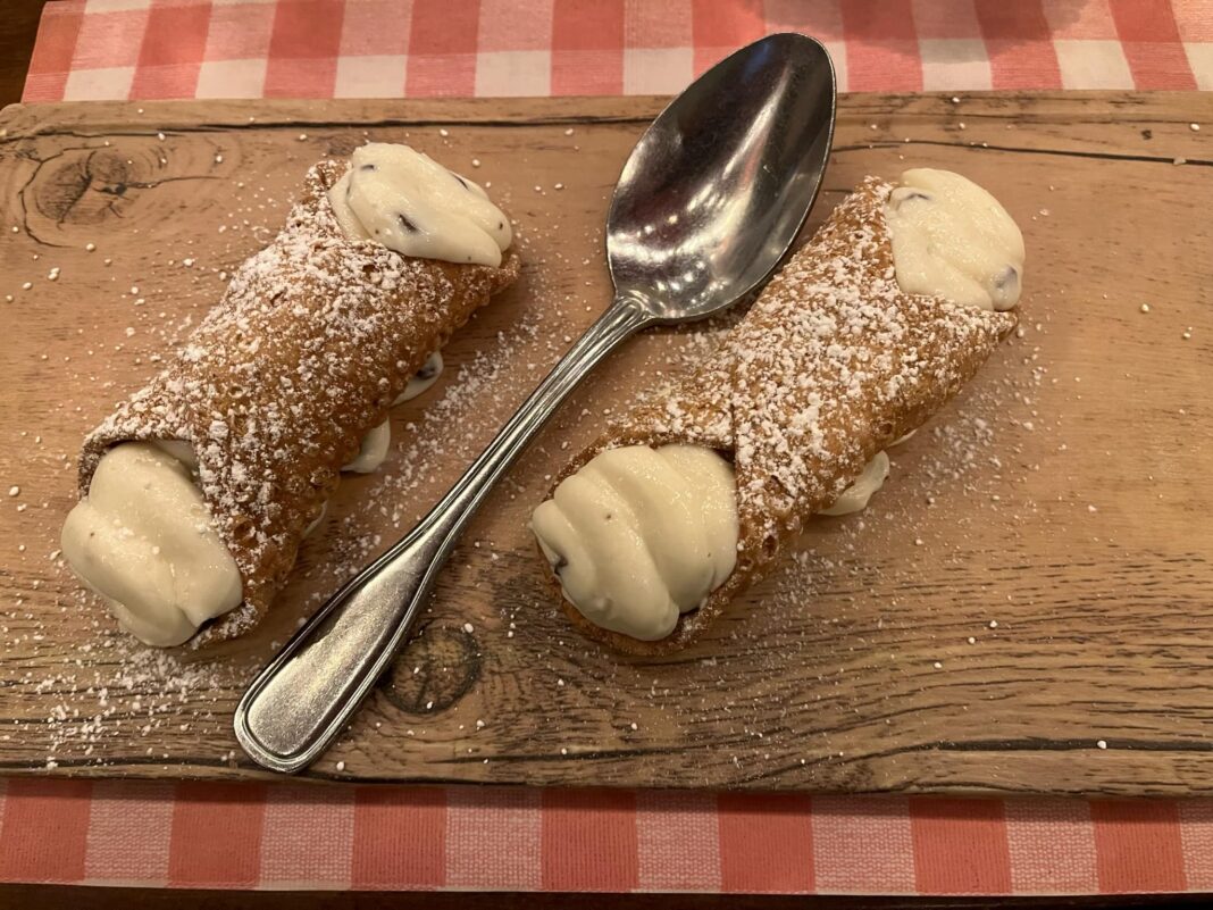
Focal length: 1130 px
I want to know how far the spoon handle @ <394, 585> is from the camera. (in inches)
9 inches.
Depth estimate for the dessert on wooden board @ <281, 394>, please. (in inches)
8 inches.
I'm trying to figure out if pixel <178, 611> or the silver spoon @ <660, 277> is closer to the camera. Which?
Pixel <178, 611>.
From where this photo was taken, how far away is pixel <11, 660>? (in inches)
9 inches.
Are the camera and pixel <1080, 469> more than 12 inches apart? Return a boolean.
False
